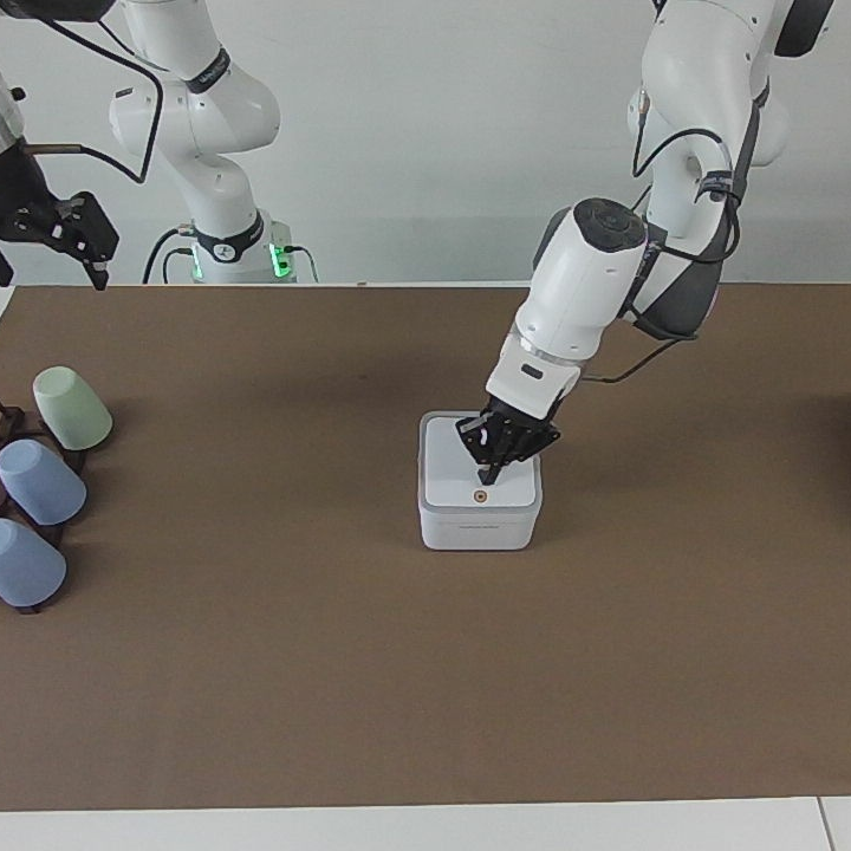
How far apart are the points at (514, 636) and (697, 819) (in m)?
0.273
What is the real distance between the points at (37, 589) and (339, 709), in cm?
39.2
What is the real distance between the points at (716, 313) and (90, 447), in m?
0.988
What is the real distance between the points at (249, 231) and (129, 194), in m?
0.734
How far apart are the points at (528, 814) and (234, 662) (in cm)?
37.7
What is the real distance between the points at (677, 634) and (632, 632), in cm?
5.6
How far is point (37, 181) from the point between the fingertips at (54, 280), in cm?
13.2
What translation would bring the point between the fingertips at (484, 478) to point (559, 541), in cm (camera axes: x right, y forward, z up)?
10.3, 8.5, -9.1
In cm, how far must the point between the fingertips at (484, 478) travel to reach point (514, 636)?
19.8
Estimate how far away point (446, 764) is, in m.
0.802
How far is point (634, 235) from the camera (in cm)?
63.4
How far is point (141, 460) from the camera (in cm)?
102.2
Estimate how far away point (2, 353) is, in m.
1.132
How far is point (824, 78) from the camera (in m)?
1.648
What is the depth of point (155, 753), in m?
0.803
